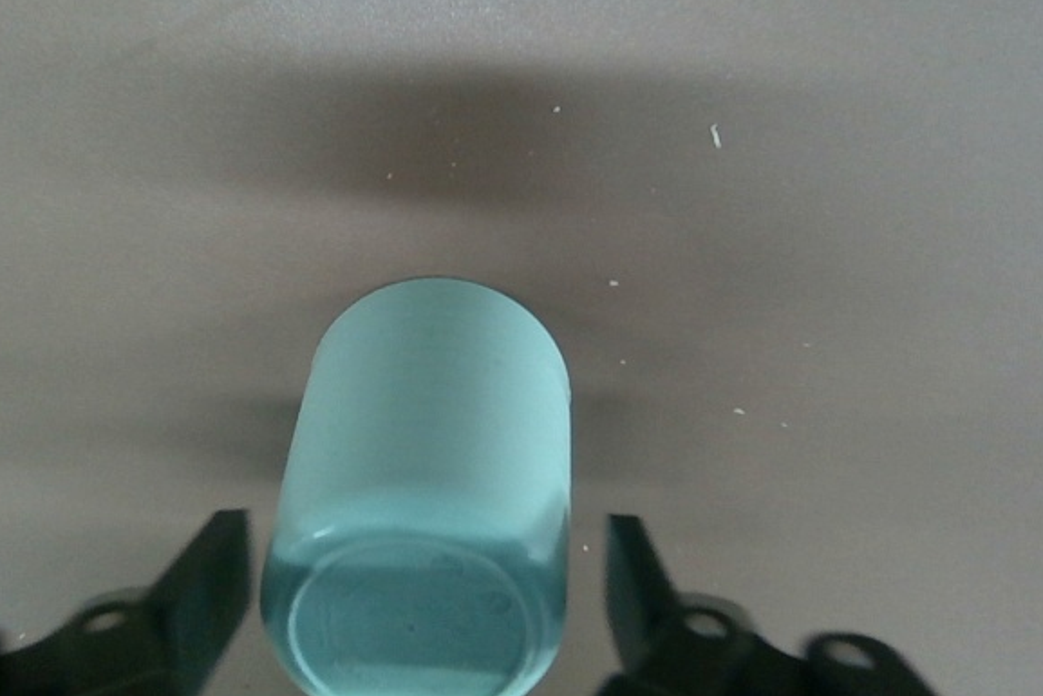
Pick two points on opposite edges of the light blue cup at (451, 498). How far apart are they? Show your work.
Real size ≈ 5.7 cm
Edges: (283, 492), (568, 503)
Size in pixels = √((568 − 283)² + (503 − 492)²) = 285 px
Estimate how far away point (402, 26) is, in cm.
16.4
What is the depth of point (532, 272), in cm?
18.5
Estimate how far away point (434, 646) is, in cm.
12.3
